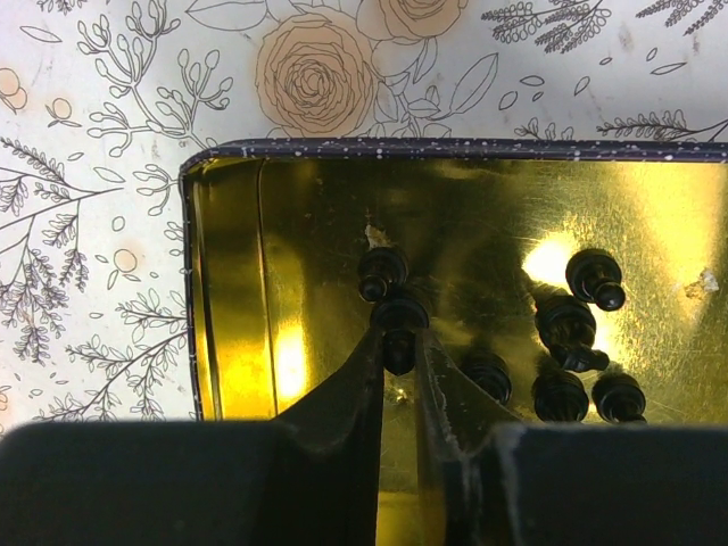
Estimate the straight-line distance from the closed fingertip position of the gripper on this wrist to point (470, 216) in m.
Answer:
0.043

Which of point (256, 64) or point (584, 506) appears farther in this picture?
point (256, 64)

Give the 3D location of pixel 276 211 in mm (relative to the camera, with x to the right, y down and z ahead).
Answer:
(-28, -20, 164)

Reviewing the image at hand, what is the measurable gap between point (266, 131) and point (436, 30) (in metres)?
0.061

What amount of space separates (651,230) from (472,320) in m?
0.061

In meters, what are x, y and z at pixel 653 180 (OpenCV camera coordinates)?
(0.085, -0.027, 0.138)

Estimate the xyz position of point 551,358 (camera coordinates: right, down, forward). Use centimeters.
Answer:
(6.3, 2.9, 16.0)

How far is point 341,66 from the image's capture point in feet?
0.499

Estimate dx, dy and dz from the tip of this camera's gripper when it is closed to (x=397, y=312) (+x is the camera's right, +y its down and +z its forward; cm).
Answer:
(-0.1, -0.7, 0.8)

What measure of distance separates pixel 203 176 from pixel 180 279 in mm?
77

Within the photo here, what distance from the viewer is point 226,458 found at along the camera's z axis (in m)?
0.033

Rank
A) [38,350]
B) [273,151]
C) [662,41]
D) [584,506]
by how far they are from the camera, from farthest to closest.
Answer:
[38,350] > [662,41] > [273,151] > [584,506]

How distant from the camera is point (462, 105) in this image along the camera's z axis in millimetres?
148

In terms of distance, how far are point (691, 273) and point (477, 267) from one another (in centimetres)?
6.6

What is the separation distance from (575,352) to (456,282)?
4.4 cm

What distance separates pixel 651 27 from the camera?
13.1 cm

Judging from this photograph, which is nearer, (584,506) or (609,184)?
(584,506)

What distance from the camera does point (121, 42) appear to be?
164mm

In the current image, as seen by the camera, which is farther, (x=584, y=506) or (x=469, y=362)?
(x=469, y=362)

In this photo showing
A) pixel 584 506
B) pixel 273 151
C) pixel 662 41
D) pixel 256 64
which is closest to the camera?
pixel 584 506

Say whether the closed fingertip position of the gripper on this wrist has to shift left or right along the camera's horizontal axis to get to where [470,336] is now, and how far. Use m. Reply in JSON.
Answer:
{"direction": "right", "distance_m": 0.024}

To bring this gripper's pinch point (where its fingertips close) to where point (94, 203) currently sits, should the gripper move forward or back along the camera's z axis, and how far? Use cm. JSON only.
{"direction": "forward", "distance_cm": 3.4}

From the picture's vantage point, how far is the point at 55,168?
0.182 meters

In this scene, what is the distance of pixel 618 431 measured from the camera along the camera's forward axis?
1.26 inches

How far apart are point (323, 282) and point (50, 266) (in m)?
0.108

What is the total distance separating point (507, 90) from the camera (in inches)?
5.66

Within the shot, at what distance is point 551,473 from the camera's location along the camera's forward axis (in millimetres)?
31
